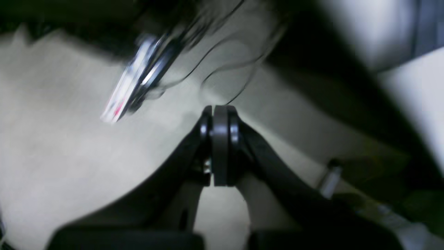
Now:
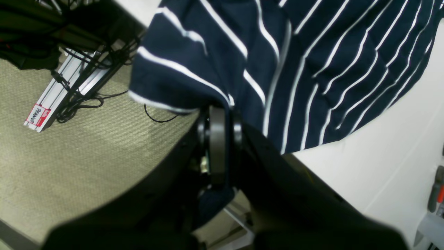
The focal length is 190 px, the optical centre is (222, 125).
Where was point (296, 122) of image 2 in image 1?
moved
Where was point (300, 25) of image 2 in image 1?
out of view
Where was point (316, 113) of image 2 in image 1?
out of view
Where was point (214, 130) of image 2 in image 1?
moved
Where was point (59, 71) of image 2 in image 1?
[125, 65]
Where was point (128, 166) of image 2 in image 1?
hidden
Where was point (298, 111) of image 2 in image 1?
out of view
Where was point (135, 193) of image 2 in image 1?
on the gripper
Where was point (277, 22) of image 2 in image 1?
out of view
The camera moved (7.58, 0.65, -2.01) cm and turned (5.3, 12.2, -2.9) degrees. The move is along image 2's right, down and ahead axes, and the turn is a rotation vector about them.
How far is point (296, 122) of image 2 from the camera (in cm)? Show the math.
Same point in image 1: it moved, so can't triangulate
Depth: about 18.9 cm
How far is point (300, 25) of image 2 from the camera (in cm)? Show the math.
Same point in image 1: out of view, so can't triangulate
Depth: about 16.2 cm
